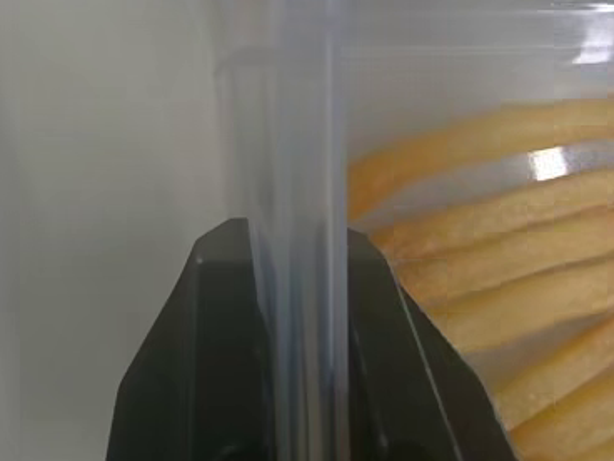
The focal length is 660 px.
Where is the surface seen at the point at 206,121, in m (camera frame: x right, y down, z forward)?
(-0.021, -0.023, 0.134)

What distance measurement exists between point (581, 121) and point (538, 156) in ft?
0.037

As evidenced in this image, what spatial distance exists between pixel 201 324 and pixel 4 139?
0.263 feet

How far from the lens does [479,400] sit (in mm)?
69

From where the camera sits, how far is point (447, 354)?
0.239ft

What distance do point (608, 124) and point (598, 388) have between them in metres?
0.048

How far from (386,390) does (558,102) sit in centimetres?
8.1

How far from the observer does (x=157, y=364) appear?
0.066 meters

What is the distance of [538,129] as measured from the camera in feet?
0.407

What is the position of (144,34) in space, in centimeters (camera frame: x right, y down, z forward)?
(-3.4, -4.2, 13.4)

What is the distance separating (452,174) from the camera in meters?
0.120

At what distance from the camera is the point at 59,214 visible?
0.126 meters

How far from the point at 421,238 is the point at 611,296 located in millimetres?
36

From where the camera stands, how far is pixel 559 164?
12.4 cm

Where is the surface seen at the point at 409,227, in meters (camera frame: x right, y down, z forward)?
(0.018, -0.001, 0.118)

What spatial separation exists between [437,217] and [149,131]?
60 mm

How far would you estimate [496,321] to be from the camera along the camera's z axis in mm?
119

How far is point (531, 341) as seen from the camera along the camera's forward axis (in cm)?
12.1
